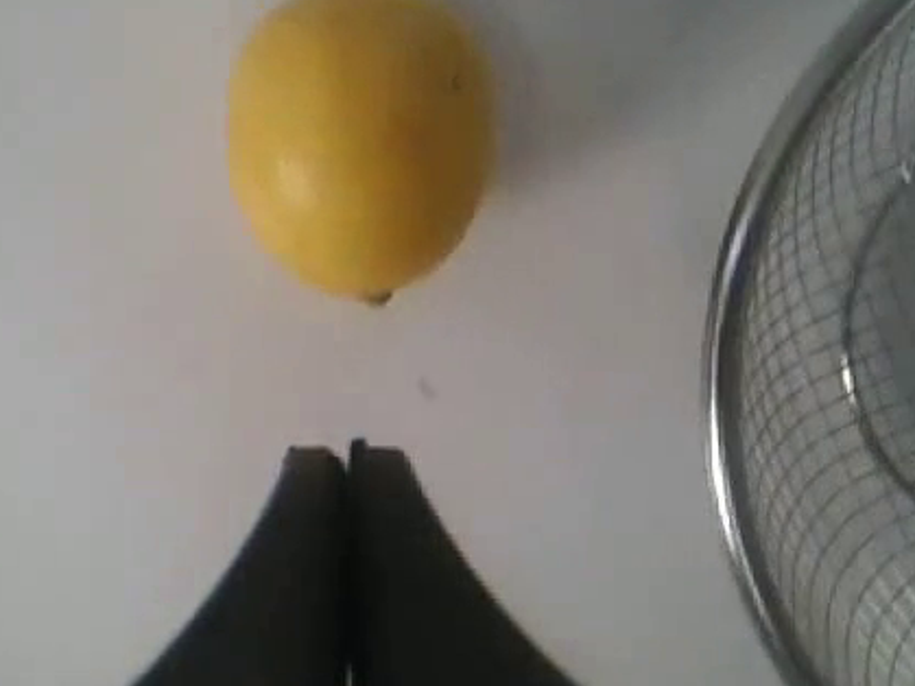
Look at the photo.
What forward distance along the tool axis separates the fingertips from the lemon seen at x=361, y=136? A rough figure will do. Moving straight along its axis, the tool tip reaches the level of the lemon seen at x=361, y=136 after 10 cm.
